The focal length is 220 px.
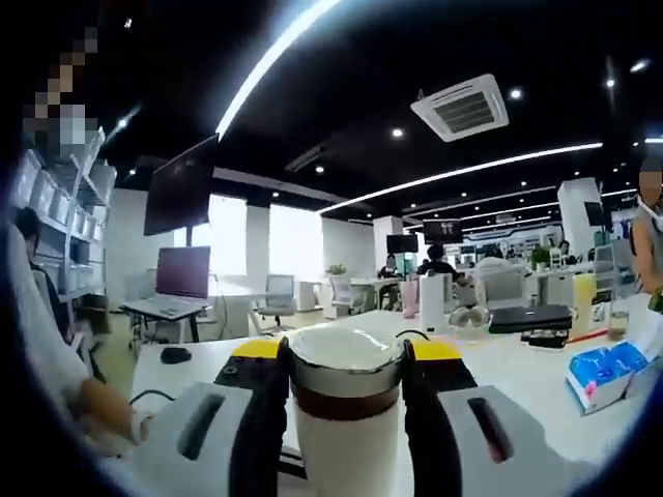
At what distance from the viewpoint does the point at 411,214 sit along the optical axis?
5.602 m

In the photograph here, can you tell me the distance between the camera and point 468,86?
4.794 ft

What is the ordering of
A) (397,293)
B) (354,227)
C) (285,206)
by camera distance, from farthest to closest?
(354,227) → (285,206) → (397,293)

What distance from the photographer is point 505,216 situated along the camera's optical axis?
4.711 m

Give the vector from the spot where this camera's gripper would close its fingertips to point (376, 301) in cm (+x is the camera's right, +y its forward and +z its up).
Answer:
(58.1, 367.2, -102.7)

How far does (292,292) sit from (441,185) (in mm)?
3908

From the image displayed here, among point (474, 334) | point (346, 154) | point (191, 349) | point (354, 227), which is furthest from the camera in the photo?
point (354, 227)

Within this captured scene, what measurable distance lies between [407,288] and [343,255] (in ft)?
16.033

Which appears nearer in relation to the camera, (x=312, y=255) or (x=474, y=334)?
(x=474, y=334)

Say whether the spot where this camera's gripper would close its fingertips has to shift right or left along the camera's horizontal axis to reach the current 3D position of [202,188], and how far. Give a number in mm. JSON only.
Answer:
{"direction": "left", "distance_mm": 521}

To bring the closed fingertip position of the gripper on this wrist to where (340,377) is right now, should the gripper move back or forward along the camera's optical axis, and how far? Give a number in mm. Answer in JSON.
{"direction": "back", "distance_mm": 49}

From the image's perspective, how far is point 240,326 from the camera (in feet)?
7.772

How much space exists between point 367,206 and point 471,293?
4012 mm

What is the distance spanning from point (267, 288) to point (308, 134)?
2397mm

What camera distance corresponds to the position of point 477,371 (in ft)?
1.205

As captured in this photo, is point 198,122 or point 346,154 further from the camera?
point 346,154

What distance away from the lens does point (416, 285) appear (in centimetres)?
98.5

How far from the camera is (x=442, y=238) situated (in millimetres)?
2784

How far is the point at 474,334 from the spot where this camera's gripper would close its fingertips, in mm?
680

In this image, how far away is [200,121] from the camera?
216.5 centimetres

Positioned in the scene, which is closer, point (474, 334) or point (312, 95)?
point (474, 334)

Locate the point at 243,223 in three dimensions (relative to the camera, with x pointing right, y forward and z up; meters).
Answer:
(-2.225, 4.530, 0.412)

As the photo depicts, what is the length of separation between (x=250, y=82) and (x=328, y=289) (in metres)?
3.372

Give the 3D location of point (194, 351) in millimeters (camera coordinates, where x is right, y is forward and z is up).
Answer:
(-462, 496, -341)

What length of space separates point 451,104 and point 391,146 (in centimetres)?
150.9

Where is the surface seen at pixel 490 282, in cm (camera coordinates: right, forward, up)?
(131.1, 161.3, -36.3)

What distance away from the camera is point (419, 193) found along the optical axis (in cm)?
500.6
